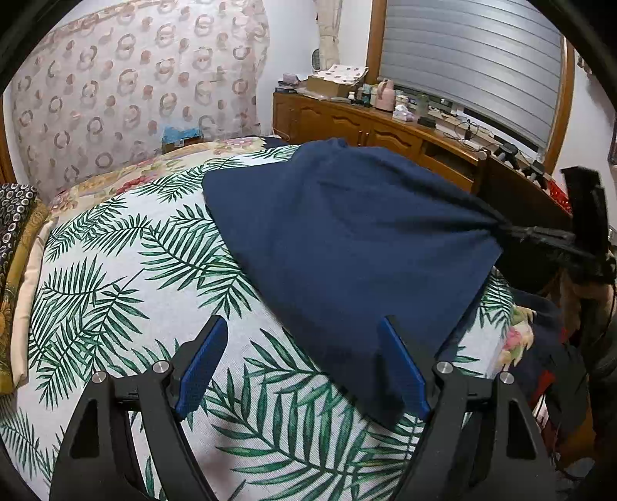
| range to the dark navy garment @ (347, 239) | 0.22 m |
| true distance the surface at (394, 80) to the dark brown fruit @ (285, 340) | no dark brown fruit in this image |
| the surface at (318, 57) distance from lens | 1.51 m |
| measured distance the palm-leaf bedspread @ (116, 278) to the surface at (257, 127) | 2.07 m |
